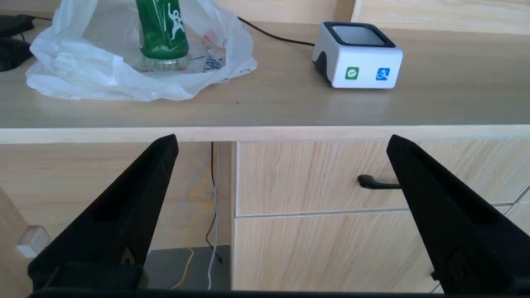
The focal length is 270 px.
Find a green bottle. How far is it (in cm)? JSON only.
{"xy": [164, 48], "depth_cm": 37.9}
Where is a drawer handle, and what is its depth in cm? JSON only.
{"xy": [368, 183], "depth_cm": 36.6}
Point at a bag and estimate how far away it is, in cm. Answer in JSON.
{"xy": [89, 66], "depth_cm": 26.2}
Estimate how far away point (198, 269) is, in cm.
106.5
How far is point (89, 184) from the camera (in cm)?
90.3
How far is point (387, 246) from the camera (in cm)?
47.9
